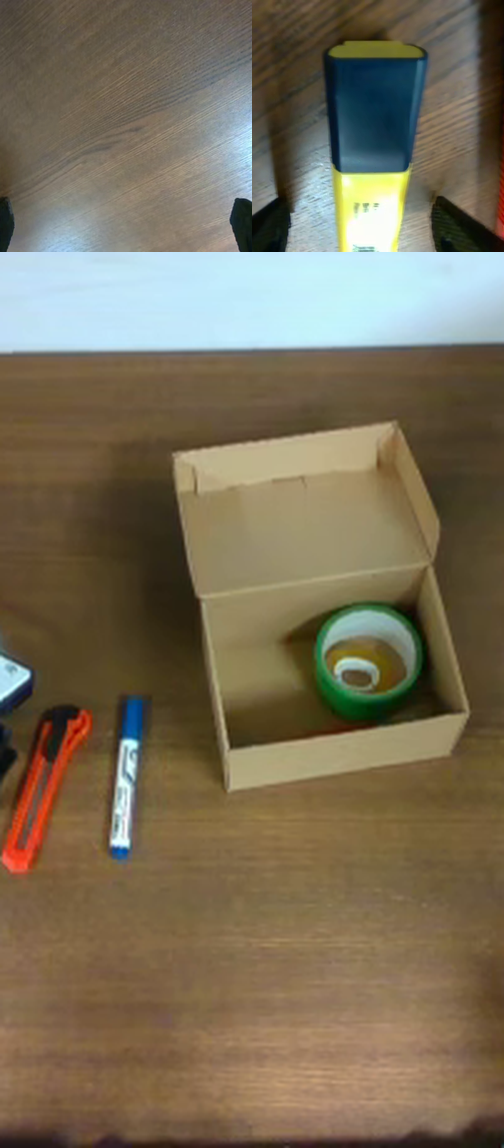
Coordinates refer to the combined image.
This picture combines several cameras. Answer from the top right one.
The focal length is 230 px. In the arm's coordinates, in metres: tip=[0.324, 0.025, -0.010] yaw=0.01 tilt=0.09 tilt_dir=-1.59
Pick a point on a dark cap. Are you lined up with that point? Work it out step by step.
Dark cap: at (374, 119)
Spot straight below the gripper: (360, 207)
Offset right in the picture ≈ 0.004 m
Offset up in the picture ≈ 0.051 m
Picture right, in the arm's axes = (cos(yaw), sin(yaw)) = (cos(0.01), sin(0.01)) = (1.000, 0.010)
Picture up, in the arm's axes = (-sin(yaw), cos(yaw)) = (-0.010, 1.000)
Move = offset right * picture right + offset up * picture up = 0.004 * (1.000, 0.010) + 0.051 * (-0.010, 1.000) = (0.003, 0.051) m
Goal = tip + move = (0.324, 0.025) + (0.003, 0.051) = (0.327, 0.076) m
Distance to move = sqrt(0.003^2 + 0.051^2) = 0.051 m
Lined up (within 0.02 m)? 0.051 >= 0.02, so no
